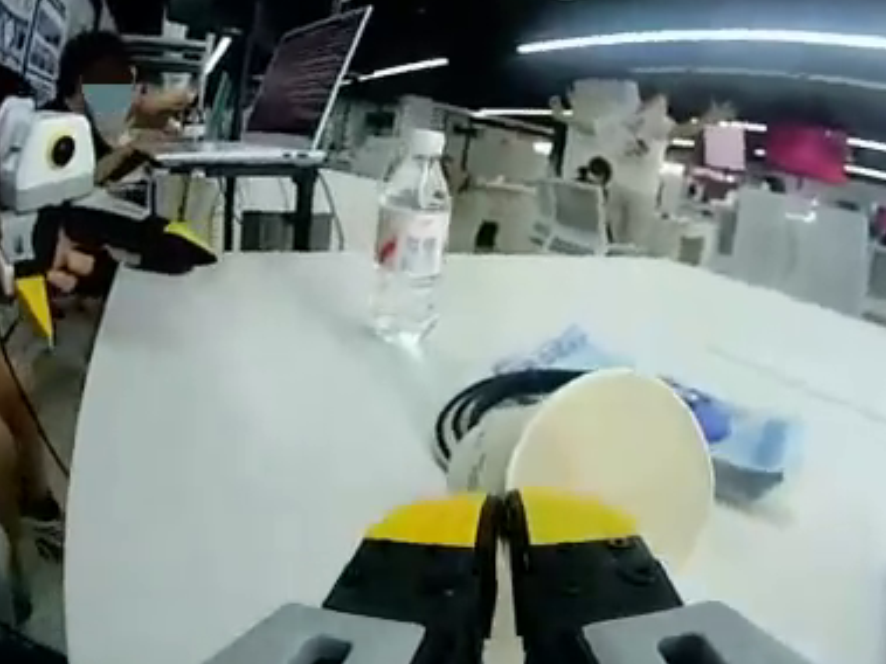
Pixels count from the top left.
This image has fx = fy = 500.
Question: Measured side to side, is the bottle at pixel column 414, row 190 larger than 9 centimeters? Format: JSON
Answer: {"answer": false}

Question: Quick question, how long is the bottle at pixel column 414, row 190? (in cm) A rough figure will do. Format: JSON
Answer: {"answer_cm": 18}

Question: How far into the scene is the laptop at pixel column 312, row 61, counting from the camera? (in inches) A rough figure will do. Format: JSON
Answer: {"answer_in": 30}

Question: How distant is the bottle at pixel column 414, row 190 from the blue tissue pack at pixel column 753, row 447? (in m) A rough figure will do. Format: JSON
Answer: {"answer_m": 0.31}

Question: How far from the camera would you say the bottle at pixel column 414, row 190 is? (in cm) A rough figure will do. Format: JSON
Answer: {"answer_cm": 39}

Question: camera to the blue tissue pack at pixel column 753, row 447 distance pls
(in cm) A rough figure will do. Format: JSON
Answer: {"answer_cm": 27}

